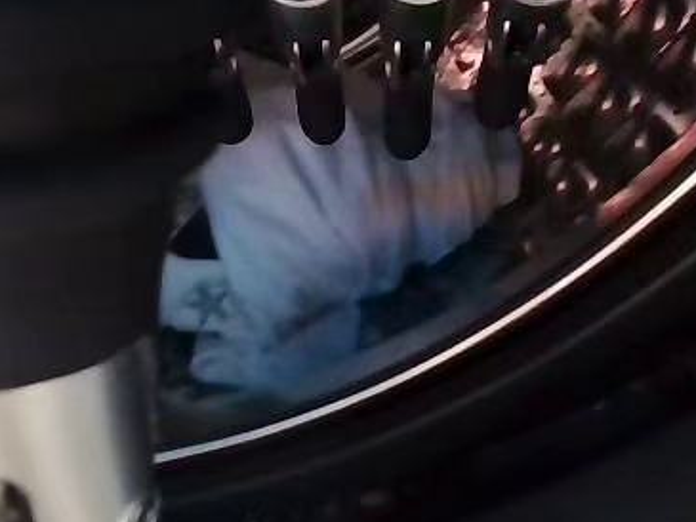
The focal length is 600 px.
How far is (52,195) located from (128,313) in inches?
0.75

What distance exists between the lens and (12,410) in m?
0.065

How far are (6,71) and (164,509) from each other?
106 millimetres

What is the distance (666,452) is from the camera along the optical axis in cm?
12.0

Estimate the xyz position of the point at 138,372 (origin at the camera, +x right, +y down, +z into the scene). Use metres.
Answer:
(-0.026, 0.014, 0.073)

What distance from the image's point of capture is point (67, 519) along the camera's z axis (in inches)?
2.95

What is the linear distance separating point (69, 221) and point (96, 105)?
0.011 m

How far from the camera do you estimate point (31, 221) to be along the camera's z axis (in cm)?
5.3

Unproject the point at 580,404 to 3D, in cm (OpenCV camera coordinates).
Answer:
(4.8, 3.0, 12.6)

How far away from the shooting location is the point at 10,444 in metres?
0.067

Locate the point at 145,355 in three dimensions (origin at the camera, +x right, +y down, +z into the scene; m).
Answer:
(-0.025, 0.012, 0.073)

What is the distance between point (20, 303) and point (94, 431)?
0.021m

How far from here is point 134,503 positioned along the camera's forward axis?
0.265 ft

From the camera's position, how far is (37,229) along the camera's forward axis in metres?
0.053

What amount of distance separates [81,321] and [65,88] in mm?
25

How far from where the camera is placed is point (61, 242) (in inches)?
2.21

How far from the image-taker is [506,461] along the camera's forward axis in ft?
0.418
